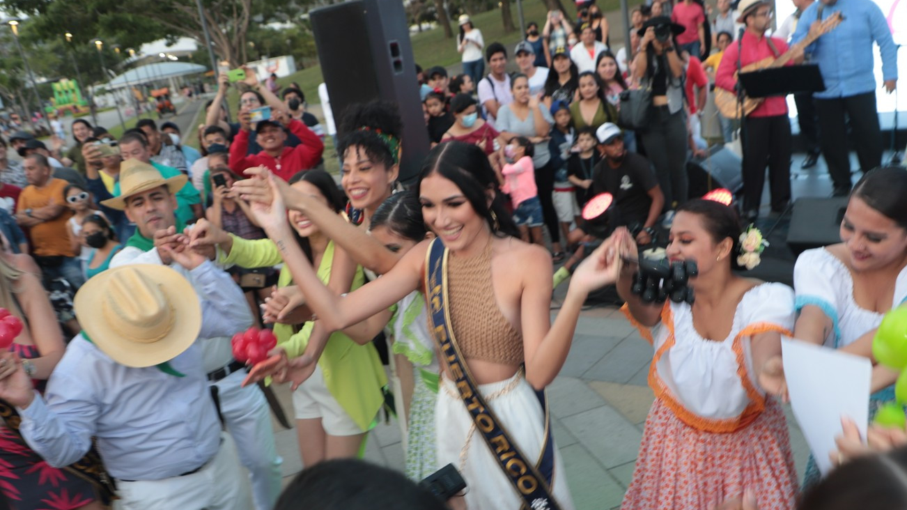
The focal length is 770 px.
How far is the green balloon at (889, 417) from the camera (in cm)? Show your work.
Edges: (873, 417), (906, 417)
True span: about 7.1 cm
Apparent span = 906 - 873 = 33 px
Distance from the camera = focal length * true span / apparent span = 770 * 7.1 / 33 = 165.7 cm
